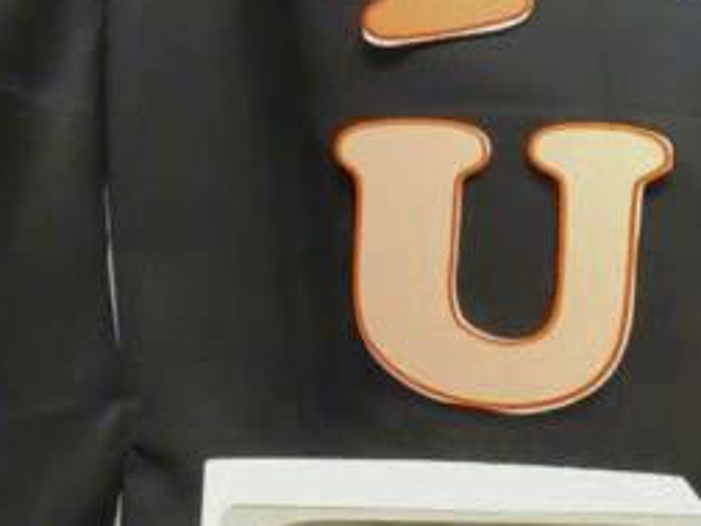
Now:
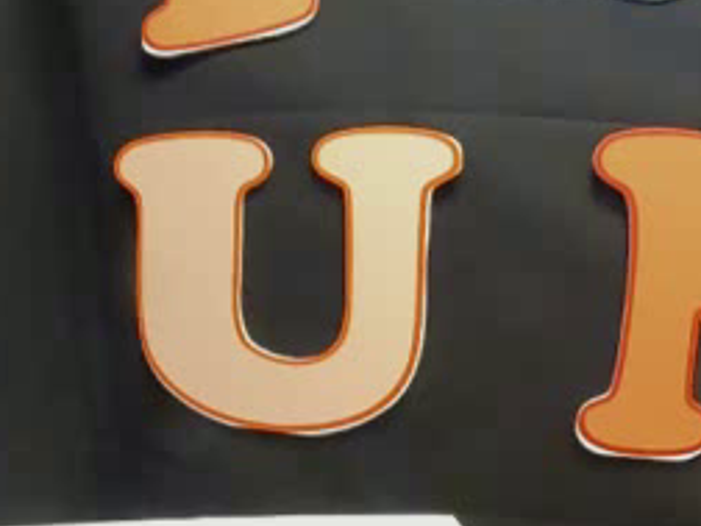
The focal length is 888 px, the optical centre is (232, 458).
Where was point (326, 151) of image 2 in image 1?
[542, 143]
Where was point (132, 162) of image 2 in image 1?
[353, 145]
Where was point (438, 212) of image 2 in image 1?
[647, 207]
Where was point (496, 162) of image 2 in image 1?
out of view
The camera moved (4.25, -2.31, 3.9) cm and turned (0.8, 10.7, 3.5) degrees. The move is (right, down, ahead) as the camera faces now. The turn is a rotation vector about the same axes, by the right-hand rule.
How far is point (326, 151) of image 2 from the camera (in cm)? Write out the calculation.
Match in image 1: (542, 143)
Lens distortion: too large to triangulate
Estimated depth ≈ 74.9 cm
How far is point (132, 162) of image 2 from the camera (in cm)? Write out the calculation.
Match in image 1: (353, 145)
Lens distortion: too large to triangulate
Estimated depth ≈ 82.1 cm
